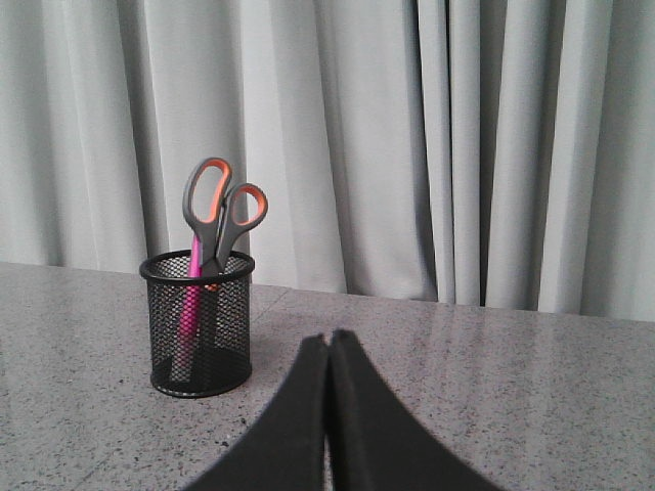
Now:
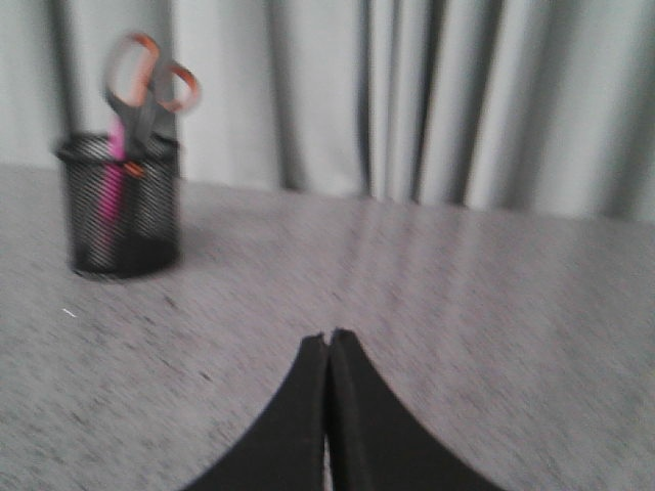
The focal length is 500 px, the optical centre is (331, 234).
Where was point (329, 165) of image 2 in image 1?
[391, 267]
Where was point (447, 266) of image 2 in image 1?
[524, 376]
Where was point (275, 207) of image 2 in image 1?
[341, 312]
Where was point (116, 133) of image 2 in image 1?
[194, 251]
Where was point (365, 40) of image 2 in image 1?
[422, 150]
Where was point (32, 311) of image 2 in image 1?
[116, 431]
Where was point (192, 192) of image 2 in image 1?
[261, 299]
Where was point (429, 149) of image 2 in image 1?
[492, 249]
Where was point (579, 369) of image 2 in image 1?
out of view
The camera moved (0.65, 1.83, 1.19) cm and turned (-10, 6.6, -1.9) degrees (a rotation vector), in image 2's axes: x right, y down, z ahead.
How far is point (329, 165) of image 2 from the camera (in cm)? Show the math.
Same point in image 1: (391, 267)
Lens distortion: small
Corrected for the turn = (391, 267) rotated by (10, -6.6, 1.9) degrees = (333, 180)
Shift in y = 180 − 165 = 15 px
Pixels from centre = 180 − 234 = -54 px
Depth = (focal length × move down − pixels from centre × move ahead) / shift = (500 × 1.83 − (-54) × 1.19) / 15 = (915 − (-64.26)) / 15 = 979.26 / 15 = 65.3 cm
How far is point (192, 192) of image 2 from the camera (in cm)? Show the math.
Same point in image 1: (261, 299)
Lens distortion: small
Corrected for the turn = (261, 299) rotated by (10, -6.6, 1.9) degrees = (201, 208)
Shift in y = 208 − 192 = 16 px
Pixels from centre = 208 − 234 = -26 px
Depth = (focal length × move down − pixels from centre × move ahead) / shift = (500 × 1.83 − (-26) × 1.19) / 16 = (915 − (-30.94)) / 16 = 945.94 / 16 = 59.1 cm
